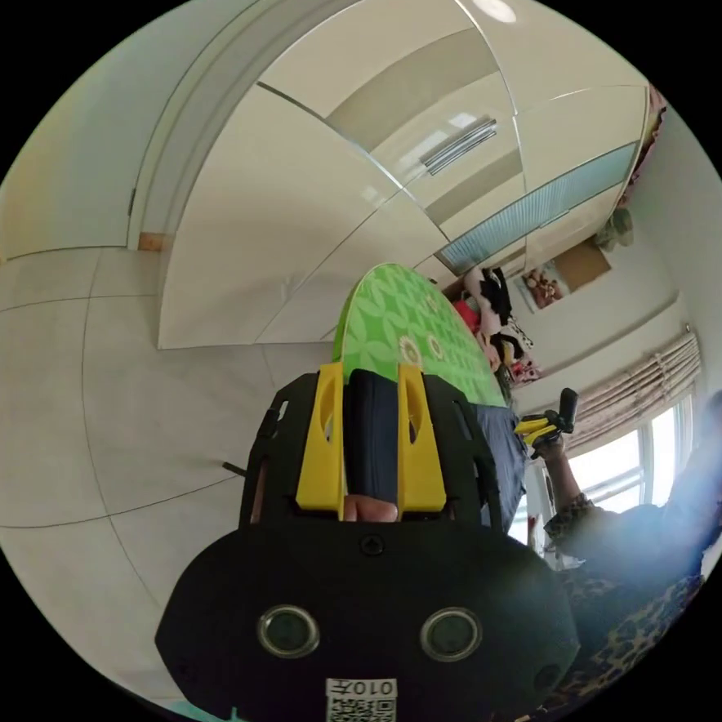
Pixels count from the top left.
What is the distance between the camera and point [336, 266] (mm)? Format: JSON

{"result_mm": 817}

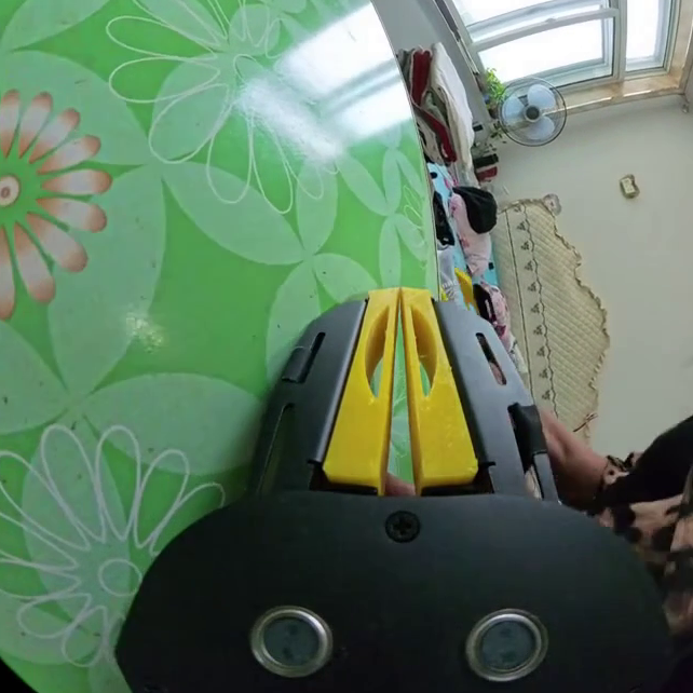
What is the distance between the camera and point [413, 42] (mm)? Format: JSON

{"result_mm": 1322}

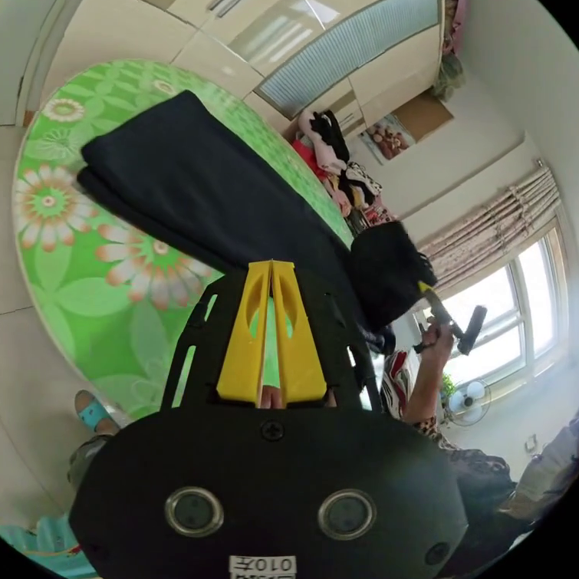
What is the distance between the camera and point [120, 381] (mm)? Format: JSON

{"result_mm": 128}

